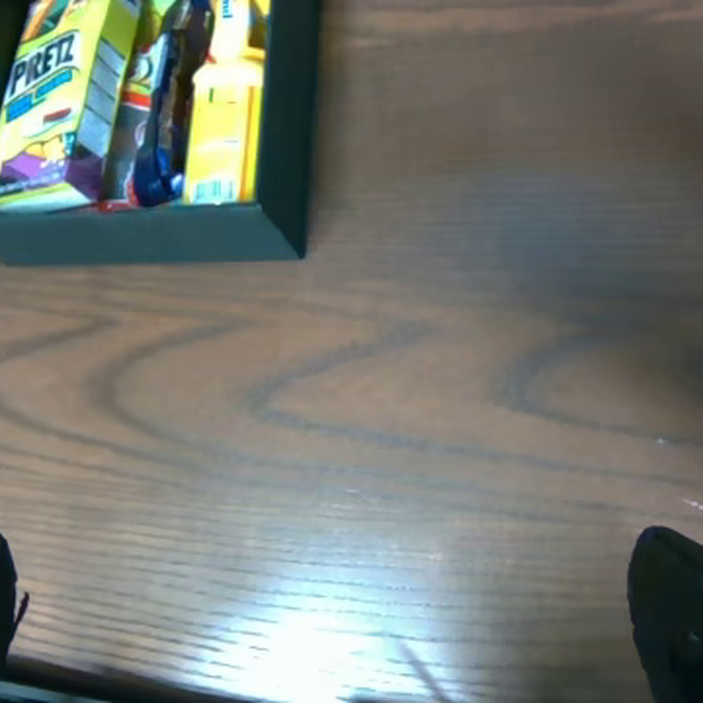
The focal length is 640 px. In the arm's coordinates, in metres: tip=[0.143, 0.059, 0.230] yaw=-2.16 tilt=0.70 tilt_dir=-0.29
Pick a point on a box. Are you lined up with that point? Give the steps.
Box: pixel (247, 231)
Spot straight below the gripper: (428, 524)
Error right in the image: about -0.087 m
Error up in the image: about 0.151 m
Image right, in the arm's axes = (cos(yaw), sin(yaw)) = (cos(-2.16), sin(-2.16)) = (-0.556, -0.831)
Image up, in the arm's axes = (-sin(yaw), cos(yaw)) = (0.831, -0.556)
Move = error right * image right + error up * image up = -0.087 * (-0.556, -0.831) + 0.151 * (0.831, -0.556) = (0.174, -0.012) m
Target = tip + move = (0.143, 0.059) + (0.174, -0.012) = (0.317, 0.047) m
Length of the move = sqrt(0.174^2 + (-0.012)^2) = 0.174 m
Lined up (within 0.02 m)? 0.174 >= 0.02, so no
